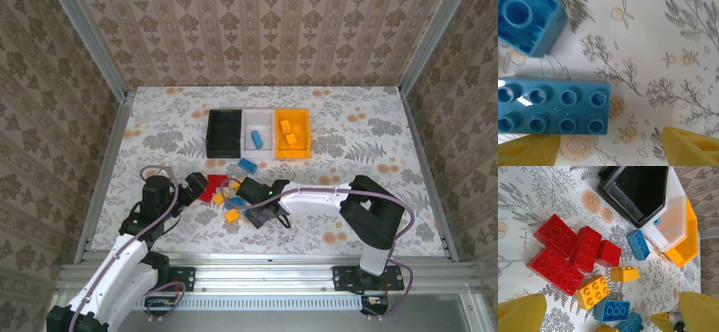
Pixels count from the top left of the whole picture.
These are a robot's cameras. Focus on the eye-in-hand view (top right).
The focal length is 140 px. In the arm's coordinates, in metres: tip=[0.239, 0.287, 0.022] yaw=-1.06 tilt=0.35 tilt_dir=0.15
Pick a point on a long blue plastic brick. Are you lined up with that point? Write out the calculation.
Long blue plastic brick: at (553, 106)
Where the gripper would land: (609, 127)
Gap right in the image: about -0.033 m
Gap up in the image: about 0.024 m
Image right, in the arm's axes = (cos(yaw), sin(yaw)) = (cos(-1.06), sin(-1.06)) = (0.489, -0.872)
Image up, in the arm's axes = (-sin(yaw), cos(yaw)) = (0.872, 0.489)
Move = gap right * image right + gap up * image up = -0.033 * (0.489, -0.872) + 0.024 * (0.872, 0.489) = (0.005, 0.041) m
Goal = tip + move = (0.239, 0.287) + (0.005, 0.041) = (0.244, 0.328) m
Length of the move = sqrt(0.005^2 + 0.041^2) = 0.041 m
Lined up (within 0.02 m)? 0.041 >= 0.02, so no
